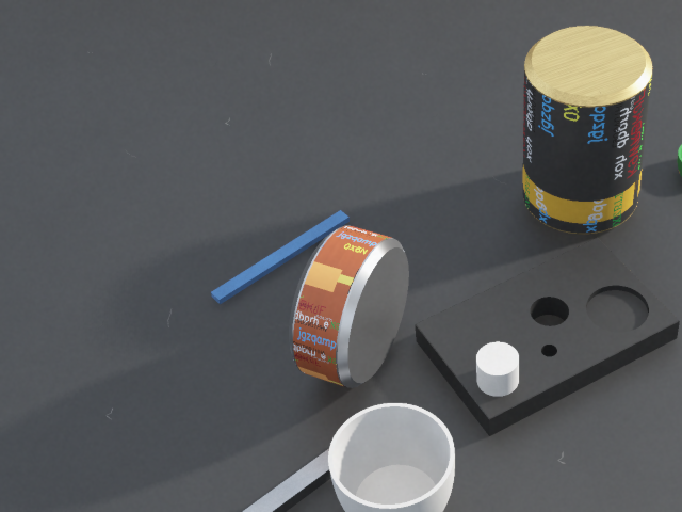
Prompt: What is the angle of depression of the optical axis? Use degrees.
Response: 46 deg

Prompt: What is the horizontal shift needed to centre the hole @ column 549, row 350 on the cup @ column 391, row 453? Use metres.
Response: 0.120 metres

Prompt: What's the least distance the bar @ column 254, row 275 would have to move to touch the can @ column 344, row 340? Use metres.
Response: 0.061 metres

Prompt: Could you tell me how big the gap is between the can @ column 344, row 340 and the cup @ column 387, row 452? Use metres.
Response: 0.031 metres

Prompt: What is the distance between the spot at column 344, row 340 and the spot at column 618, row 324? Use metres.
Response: 0.164 metres

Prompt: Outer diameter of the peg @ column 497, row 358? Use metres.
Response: 0.023 metres

